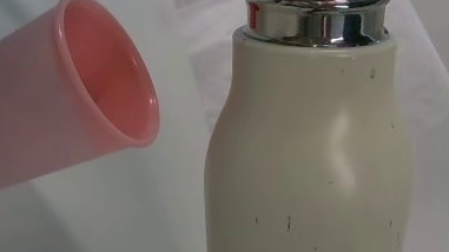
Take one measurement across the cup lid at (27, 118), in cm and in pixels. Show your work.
Real size ≈ 5.7 cm
Edges: (4, 38), (44, 175)
Apparent size = √((44 − 4)² + (175 − 38)²) = 143 px
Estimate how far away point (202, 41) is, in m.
0.701
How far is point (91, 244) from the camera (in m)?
0.269
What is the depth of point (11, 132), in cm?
16.8
